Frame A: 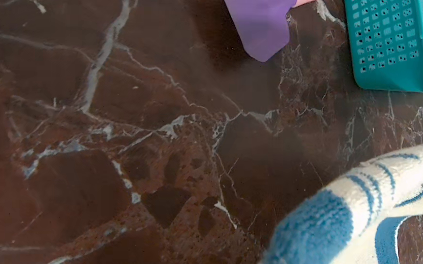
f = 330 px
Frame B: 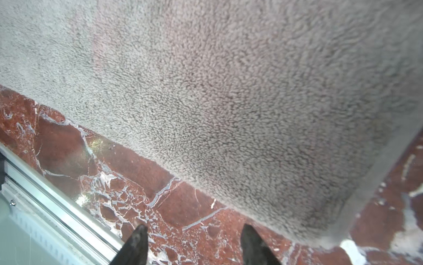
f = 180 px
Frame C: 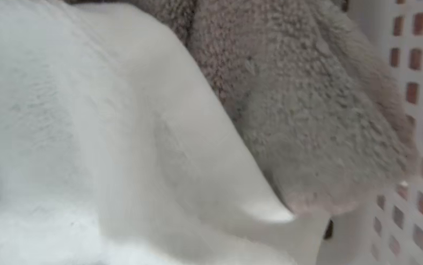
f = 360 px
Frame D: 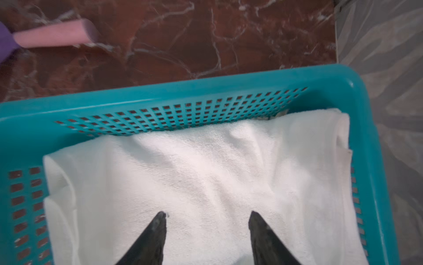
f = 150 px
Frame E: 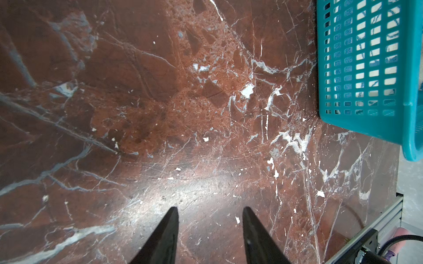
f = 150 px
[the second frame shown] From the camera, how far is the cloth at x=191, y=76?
Roughly 11.7 centimetres.

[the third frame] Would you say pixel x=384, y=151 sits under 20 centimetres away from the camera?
yes

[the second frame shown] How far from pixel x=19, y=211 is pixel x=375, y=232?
Best guess: 42.7 centimetres.

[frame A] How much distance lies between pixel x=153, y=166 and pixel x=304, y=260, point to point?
It's about 14.2 centimetres.

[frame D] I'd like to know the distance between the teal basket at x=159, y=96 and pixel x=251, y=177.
About 15.0 centimetres.

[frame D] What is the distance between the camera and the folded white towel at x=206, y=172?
Roughly 19.3 centimetres.

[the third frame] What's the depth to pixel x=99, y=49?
It's roughly 9.4 centimetres from the lens.

